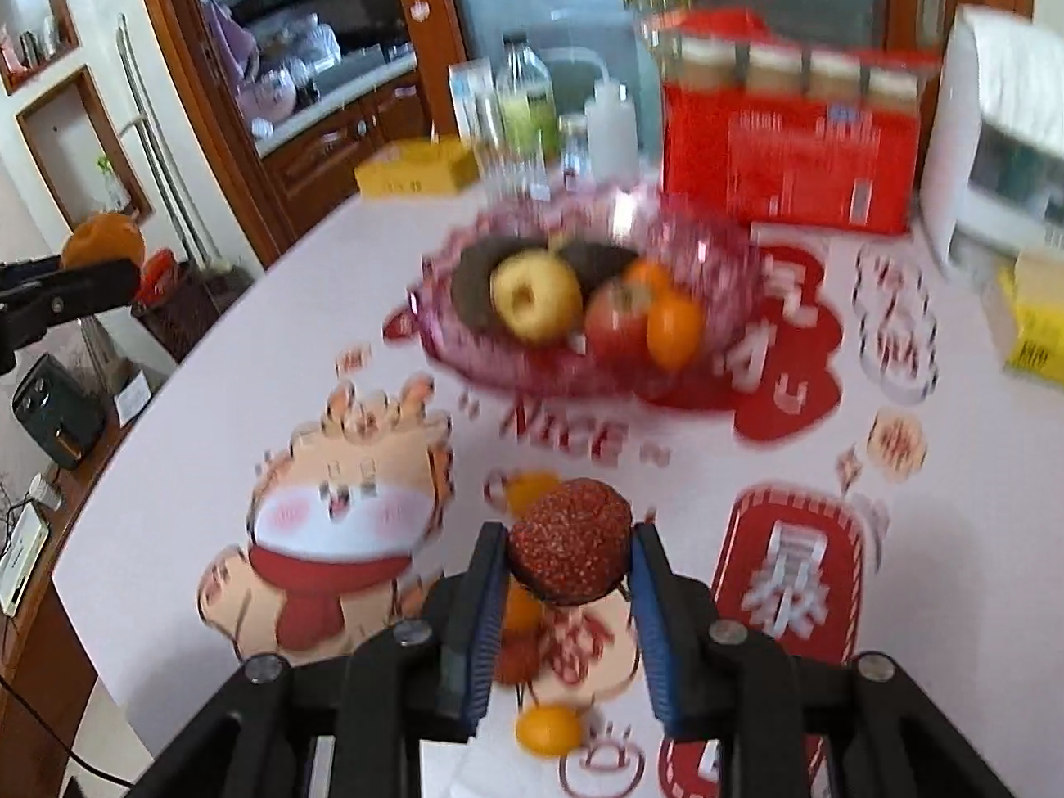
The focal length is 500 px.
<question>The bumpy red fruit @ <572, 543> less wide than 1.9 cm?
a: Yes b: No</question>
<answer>b: No</answer>
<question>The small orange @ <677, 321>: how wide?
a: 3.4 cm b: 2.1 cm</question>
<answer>a: 3.4 cm</answer>
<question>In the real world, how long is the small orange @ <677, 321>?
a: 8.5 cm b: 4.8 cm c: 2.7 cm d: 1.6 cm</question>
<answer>b: 4.8 cm</answer>
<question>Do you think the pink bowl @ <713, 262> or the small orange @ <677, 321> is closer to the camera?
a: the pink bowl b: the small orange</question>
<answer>b: the small orange</answer>
